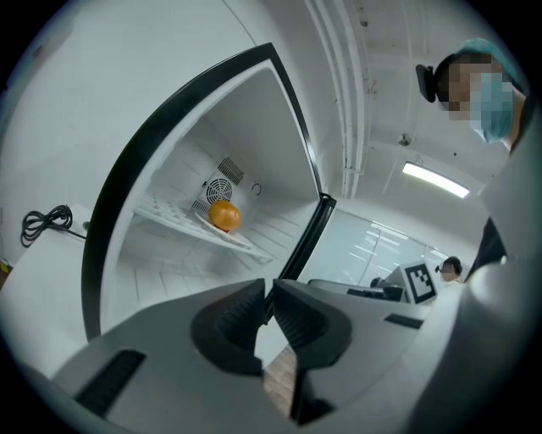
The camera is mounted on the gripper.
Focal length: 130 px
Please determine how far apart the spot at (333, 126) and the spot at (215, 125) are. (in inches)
90.3 inches.
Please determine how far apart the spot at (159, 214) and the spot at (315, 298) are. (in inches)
7.4 inches.
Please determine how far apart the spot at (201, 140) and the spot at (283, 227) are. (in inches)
13.4 inches.
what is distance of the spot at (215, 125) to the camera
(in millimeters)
265 millimeters.
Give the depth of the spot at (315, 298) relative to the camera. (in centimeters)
6.8 centimeters.
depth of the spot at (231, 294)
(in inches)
2.9 inches.
